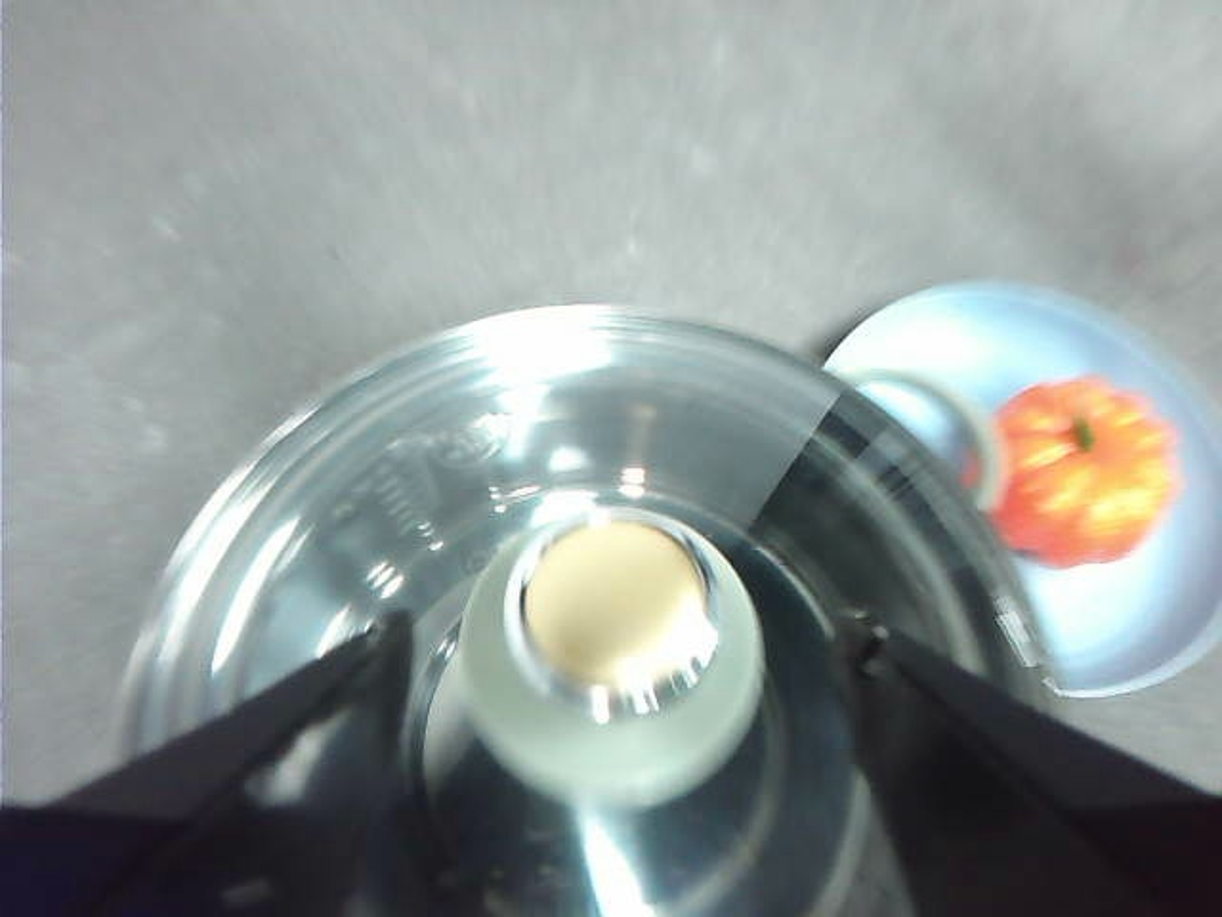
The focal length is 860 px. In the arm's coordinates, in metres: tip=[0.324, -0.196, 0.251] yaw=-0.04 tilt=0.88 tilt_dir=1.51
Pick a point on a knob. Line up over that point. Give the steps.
Knob: at (615, 633)
Where the gripper would land: (619, 719)
Error right in the image ≈ -0.001 m
Error up in the image ≈ 0.016 m
Image right, in the arm's axes = (cos(yaw), sin(yaw)) = (cos(-0.04), sin(-0.04)) = (0.999, -0.040)
Image up, in the arm's axes = (-sin(yaw), cos(yaw)) = (0.040, 0.999)
Move = error right × image right + error up × image up = -0.001 × (0.999, -0.040) + 0.016 × (0.040, 0.999) = (0.000, 0.016) m
New position = tip + move = (0.324, -0.196) + (0.000, 0.016) = (0.324, -0.180) m
Length of the move = √(0.000² + 0.016²) = 0.016 m
Already lined up (within 0.02 m)? 0.016 < 0.02, so yes
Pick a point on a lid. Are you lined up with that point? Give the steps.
Lid: at (346, 554)
Where the gripper would land: (619, 719)
Error right in the image ≈ -0.086 m
Error up in the image ≈ 0.070 m
Image right, in the arm's axes = (cos(yaw), sin(yaw)) = (cos(-0.04), sin(-0.04)) = (0.999, -0.040)
Image up, in the arm's axes = (-sin(yaw), cos(yaw)) = (0.040, 0.999)
Move = error right × image right + error up × image up = -0.086 × (0.999, -0.040) + 0.070 × (0.040, 0.999) = (-0.083, 0.073) m
New position = tip + move = (0.324, -0.196) + (-0.083, 0.073) = (0.241, -0.123) m
Length of the move = √((-0.083)² + 0.073²) = 0.111 m
Lined up (within 0.02 m)? 0.111 ≥ 0.02, so no
